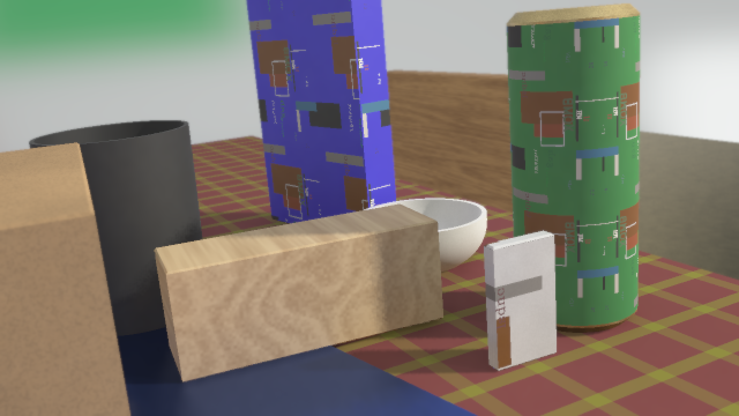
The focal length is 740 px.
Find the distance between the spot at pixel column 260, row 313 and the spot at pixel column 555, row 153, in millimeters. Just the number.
136
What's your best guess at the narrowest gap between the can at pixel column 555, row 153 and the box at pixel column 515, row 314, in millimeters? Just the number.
14
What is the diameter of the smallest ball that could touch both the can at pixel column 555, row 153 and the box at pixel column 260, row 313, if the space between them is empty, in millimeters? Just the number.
34
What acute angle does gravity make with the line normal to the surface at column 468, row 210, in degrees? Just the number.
86
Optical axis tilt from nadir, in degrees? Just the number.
76
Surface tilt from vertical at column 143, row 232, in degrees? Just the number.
1
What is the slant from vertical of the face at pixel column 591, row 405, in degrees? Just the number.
90
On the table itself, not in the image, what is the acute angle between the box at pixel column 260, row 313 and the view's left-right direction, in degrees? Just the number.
22
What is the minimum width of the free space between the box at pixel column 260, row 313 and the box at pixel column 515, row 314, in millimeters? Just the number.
47
